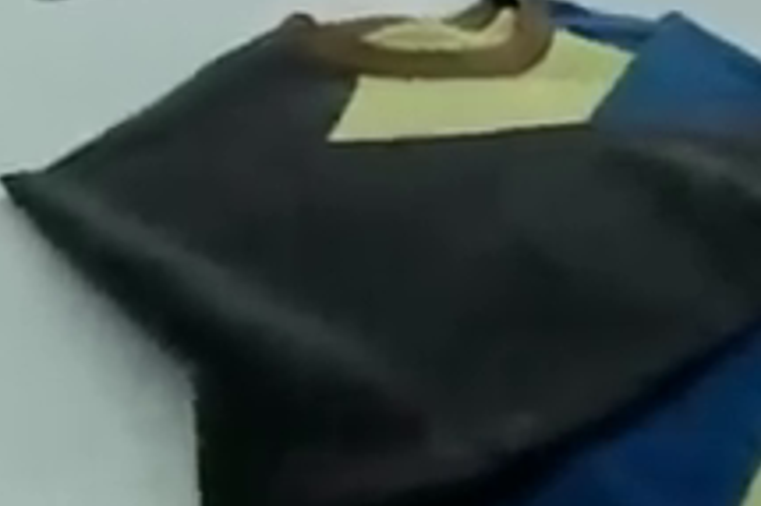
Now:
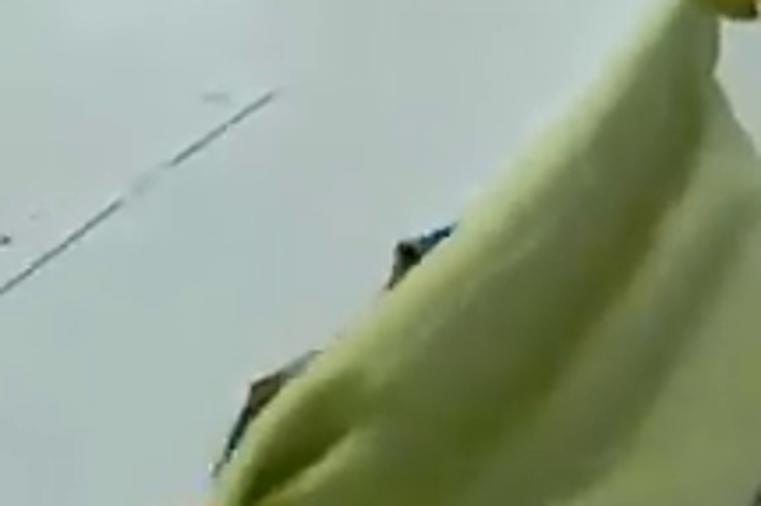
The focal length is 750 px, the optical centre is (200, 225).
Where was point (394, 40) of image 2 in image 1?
out of view
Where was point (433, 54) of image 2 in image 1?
out of view
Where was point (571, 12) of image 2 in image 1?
out of view
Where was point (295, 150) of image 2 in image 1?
out of view
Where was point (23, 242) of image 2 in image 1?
out of view
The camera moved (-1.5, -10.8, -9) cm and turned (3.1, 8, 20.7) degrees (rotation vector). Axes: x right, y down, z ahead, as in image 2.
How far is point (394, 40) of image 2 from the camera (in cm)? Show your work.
In image 1: out of view, so can't triangulate
Depth by eye ≈ 60.7 cm
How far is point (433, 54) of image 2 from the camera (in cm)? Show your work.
In image 1: out of view, so can't triangulate
Depth by eye ≈ 57.6 cm
